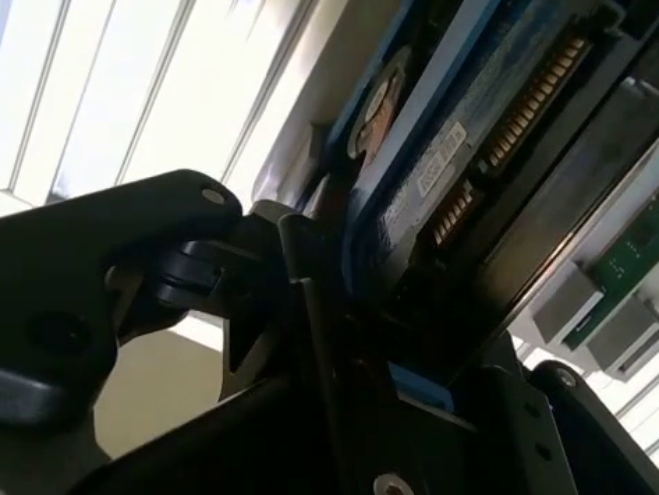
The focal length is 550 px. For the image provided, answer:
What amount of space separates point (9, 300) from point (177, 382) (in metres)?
0.256

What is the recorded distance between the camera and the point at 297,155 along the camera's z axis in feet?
0.761

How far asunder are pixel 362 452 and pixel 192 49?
7.54 inches

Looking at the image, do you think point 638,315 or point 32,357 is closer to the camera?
point 32,357

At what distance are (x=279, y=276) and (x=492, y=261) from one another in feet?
0.128

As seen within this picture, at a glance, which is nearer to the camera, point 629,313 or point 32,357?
point 32,357

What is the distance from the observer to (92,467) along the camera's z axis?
61 millimetres

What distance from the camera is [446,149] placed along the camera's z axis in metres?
0.103

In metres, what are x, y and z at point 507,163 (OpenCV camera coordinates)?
(0.029, -0.014, 0.089)

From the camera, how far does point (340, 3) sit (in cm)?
20.8

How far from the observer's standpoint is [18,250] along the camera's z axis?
0.074 metres

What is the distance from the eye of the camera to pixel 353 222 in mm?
128

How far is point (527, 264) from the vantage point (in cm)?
8.9

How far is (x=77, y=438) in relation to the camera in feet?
0.209

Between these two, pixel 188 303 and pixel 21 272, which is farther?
pixel 188 303

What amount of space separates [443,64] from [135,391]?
26.6cm

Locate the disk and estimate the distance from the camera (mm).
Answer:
[502,130], 90 mm

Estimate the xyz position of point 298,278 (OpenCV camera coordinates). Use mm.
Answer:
(-5, 5, 96)
